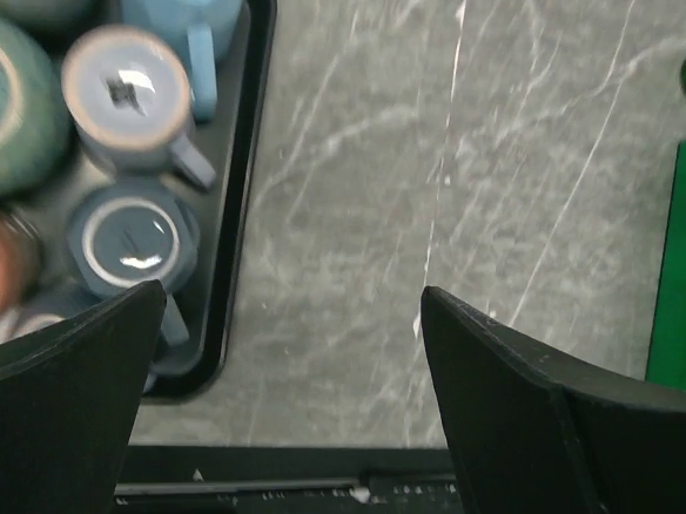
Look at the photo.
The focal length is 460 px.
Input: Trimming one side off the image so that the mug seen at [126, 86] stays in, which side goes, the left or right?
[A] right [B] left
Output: [A]
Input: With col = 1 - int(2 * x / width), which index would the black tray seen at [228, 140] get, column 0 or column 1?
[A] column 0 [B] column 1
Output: [B]
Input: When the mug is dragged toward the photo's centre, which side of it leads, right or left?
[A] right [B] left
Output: [A]
